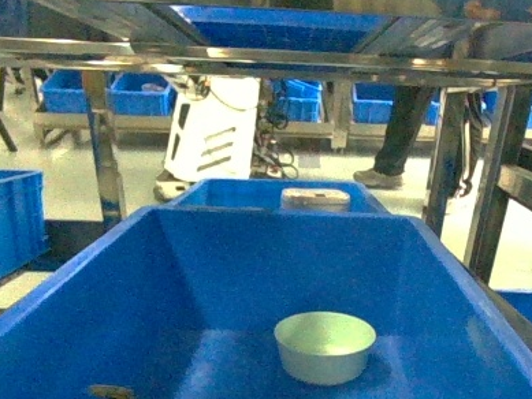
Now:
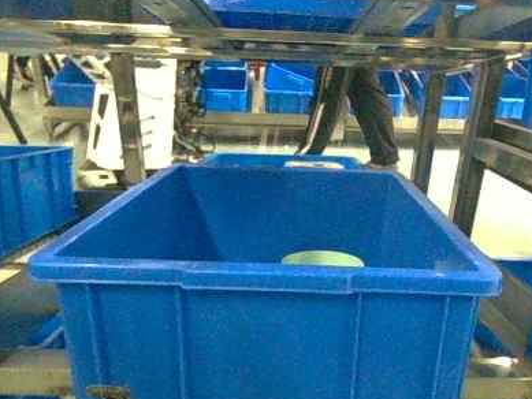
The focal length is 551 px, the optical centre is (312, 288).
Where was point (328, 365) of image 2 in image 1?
out of view
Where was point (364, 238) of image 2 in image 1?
[376, 294]
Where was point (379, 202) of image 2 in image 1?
[394, 253]
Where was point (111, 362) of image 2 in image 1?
out of view
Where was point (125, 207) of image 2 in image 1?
[64, 288]
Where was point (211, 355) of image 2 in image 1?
out of view
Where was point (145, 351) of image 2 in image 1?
out of view
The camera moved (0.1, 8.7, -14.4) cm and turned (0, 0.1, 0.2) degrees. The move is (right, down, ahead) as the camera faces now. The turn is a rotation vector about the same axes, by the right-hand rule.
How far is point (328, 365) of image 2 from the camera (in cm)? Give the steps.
In image 1: out of view, so can't triangulate
Depth by eye ≈ 43.2 cm
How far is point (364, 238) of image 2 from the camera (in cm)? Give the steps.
In image 1: (376, 294)
Lens distortion: small
With the camera's turn undone = (376, 294) rotated by (0, -0.1, -0.2) degrees = (375, 294)
Disparity in y = 294 - 238 = 56 px
Pixels from centre = 294 - 288 = 6 px
Depth = (focal length · move down - pixels from centre · move ahead) / disparity = (551 · 8.7 - 6 · (-14.4)) / 56 = (4793.7 - (-86.4)) / 56 = 4880.1 / 56 = 87.1 cm
